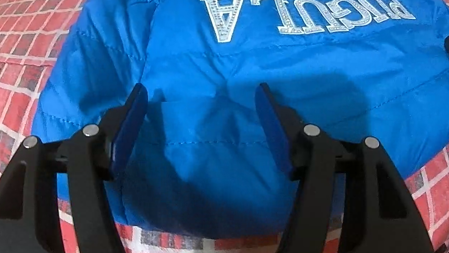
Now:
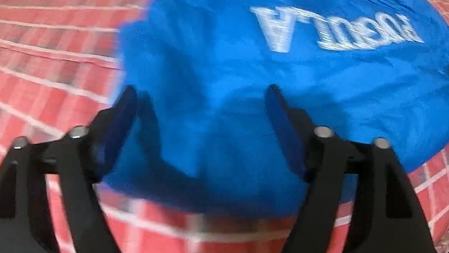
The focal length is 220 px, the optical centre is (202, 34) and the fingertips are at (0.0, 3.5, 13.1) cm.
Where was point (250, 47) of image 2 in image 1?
[194, 38]
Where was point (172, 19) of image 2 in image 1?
[111, 14]
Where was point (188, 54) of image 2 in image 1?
[125, 51]
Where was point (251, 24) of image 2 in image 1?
[199, 13]
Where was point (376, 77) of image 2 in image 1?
[355, 65]
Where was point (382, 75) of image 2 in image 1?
[364, 62]
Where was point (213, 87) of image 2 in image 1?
[150, 86]
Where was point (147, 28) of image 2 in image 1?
[85, 26]
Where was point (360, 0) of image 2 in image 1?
out of view
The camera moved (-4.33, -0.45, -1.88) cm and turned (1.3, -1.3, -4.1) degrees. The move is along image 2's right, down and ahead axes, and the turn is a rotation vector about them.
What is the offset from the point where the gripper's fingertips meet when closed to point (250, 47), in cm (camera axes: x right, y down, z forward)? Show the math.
In image 1: (194, 38)
Lens distortion: small
Without the rotation = (194, 38) rotated by (-1.3, 1.3, 4.1) degrees = (199, 43)
Shift in x = 199 - 250 = -51 px
Pixels from centre = 199 - 202 = -3 px
Depth = (focal length * move right - pixels from centre * move ahead) / shift = (220 * (-4.33) - (-3) * (-1.88)) / (-51) = (-952.6 - 5.64) / (-51) = -958.24 / (-51) = 18.8 cm
Right of the camera = (x - centre x) * depth / focal length = (250 - 202) * 18.8 / 220 = 4.1 cm
Down from the camera = (y - centre y) * depth / focal length = (47 - 34) * 18.8 / 220 = 1.1 cm
From the fingertips = (right, down, depth) - fingertips = (4.1, 1.1, 18.8) - (0.0, 3.5, 13.1) = (4.1, -2.4, 5.7) cm
Between the fingers? no
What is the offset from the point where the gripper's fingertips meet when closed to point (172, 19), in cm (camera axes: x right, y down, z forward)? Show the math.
In image 1: (111, 14)
Lens distortion: too large to triangulate
Depth by eye ≈ 19.0 cm
Right of the camera = (x - centre x) * depth / focal length = (172 - 202) * 19.0 / 220 = -2.6 cm
Down from the camera = (y - centre y) * depth / focal length = (19 - 34) * 19.0 / 220 = -1.3 cm
From the fingertips = (right, down, depth) - fingertips = (-2.6, -1.3, 19.0) - (0.0, 3.5, 13.1) = (-2.6, -4.8, 5.9) cm
Between the fingers? no
